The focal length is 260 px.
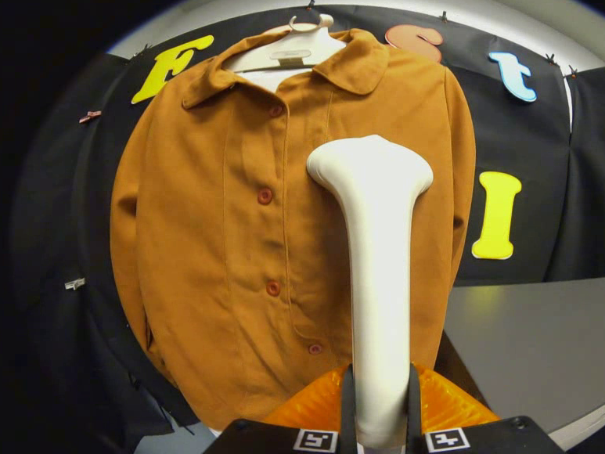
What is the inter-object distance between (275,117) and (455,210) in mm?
209

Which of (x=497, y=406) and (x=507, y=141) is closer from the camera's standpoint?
(x=497, y=406)

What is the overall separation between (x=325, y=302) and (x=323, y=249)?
0.059 m

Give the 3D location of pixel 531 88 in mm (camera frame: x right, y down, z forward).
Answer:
(718, -638, 504)

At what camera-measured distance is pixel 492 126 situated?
570 mm

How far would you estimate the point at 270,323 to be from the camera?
244mm

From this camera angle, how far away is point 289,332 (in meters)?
0.239

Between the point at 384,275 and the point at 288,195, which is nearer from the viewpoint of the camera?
the point at 384,275

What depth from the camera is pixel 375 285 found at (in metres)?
0.116

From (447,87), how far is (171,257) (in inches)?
14.83

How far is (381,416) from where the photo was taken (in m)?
0.086

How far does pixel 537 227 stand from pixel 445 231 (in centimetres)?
74.9

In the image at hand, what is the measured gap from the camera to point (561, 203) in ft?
1.877

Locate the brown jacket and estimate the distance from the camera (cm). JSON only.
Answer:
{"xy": [221, 232], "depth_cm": 25.2}

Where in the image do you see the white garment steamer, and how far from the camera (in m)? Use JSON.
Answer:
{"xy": [378, 279], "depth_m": 0.117}

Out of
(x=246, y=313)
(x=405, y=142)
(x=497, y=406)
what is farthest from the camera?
(x=246, y=313)

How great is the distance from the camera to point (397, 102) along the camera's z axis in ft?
0.740

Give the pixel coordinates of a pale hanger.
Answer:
[289,48]

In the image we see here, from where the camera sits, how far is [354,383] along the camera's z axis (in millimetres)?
104

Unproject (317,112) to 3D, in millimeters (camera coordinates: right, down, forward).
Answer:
(6, -131, 234)
